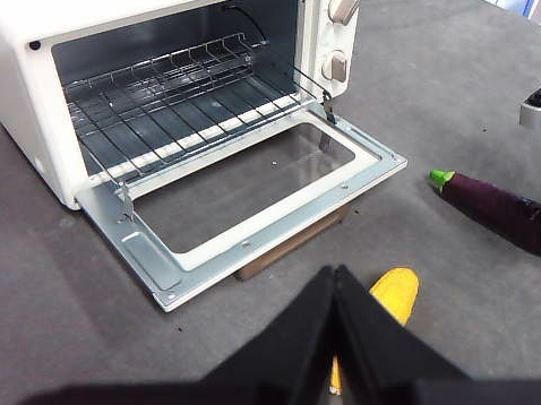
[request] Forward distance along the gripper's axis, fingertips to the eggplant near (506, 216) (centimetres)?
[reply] 38.1 centimetres
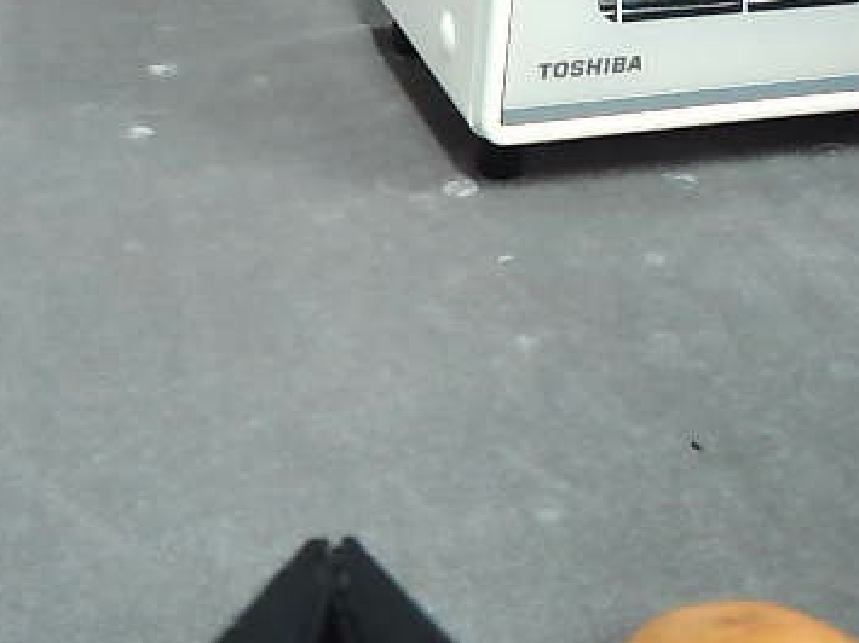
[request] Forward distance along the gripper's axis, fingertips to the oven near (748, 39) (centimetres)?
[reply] 33.0 centimetres
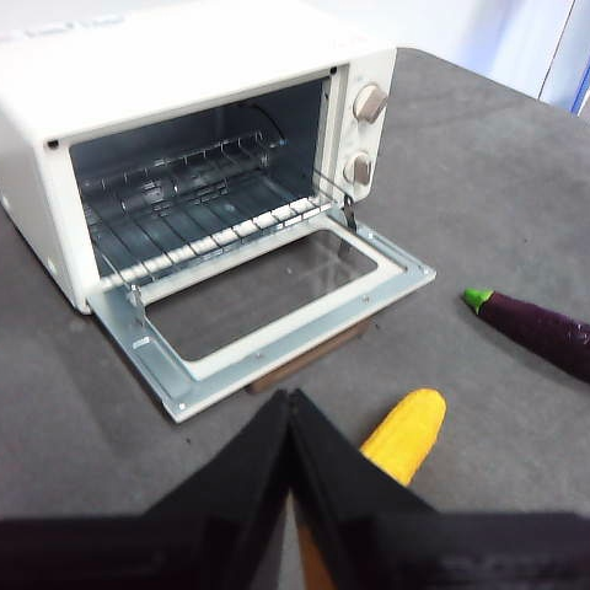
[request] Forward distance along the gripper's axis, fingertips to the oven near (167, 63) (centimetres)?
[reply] 41.4 centimetres
